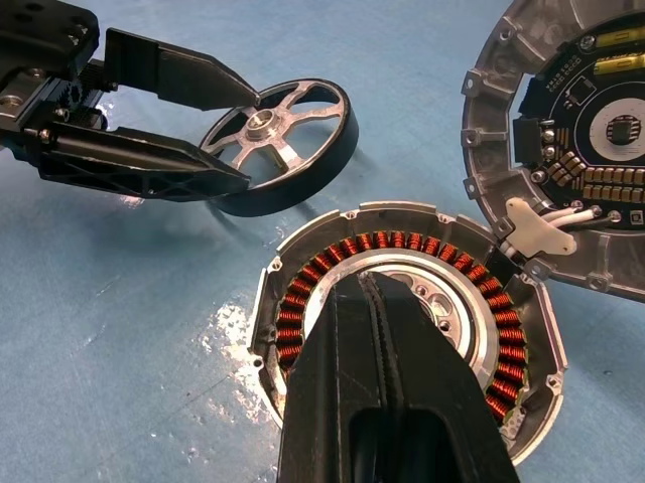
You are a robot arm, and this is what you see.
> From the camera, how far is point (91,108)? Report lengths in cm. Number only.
17.4
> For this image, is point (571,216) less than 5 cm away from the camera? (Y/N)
N
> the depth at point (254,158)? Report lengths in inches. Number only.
7.7
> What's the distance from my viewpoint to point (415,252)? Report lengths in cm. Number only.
14.6
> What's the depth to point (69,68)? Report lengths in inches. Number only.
5.7
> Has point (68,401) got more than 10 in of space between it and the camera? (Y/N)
N
